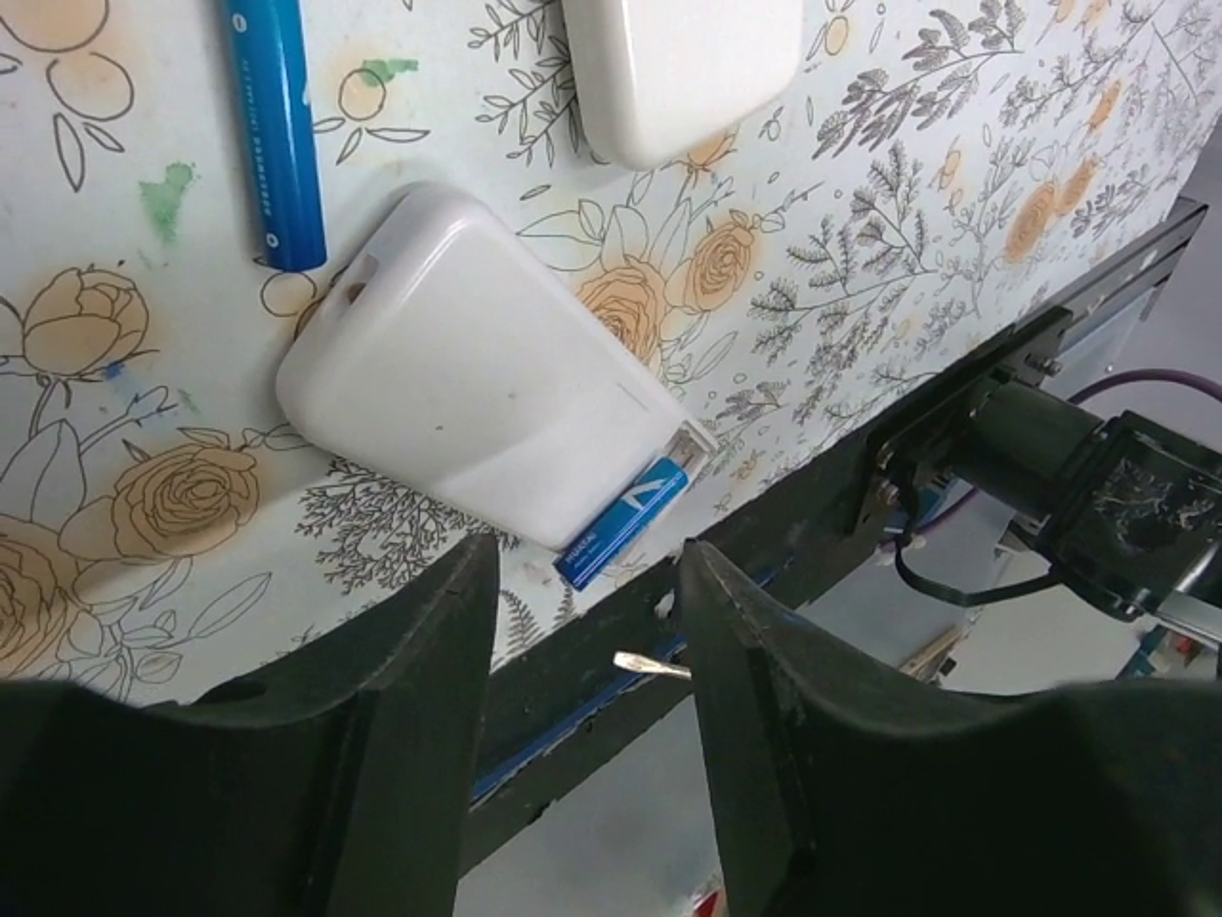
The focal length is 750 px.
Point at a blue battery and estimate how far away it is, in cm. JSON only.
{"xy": [663, 482], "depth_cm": 20.5}
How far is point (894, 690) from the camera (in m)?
0.07
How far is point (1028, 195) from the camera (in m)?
0.33
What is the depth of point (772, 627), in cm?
9.7
